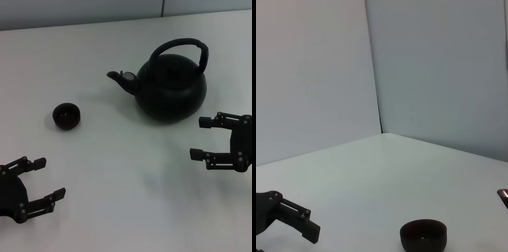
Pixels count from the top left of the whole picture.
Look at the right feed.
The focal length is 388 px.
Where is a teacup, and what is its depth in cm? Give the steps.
Position in the image: (424, 239)
Endpoints: (400, 240), (446, 240)
Apparent span = 446 - 400 = 46 px
Actual span ~ 4.8 cm
Depth = focal length * actual span / apparent span = 388 * 4.8 / 46 = 40.5 cm
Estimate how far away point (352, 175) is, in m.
0.723
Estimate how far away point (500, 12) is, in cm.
62.3
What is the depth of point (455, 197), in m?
0.566
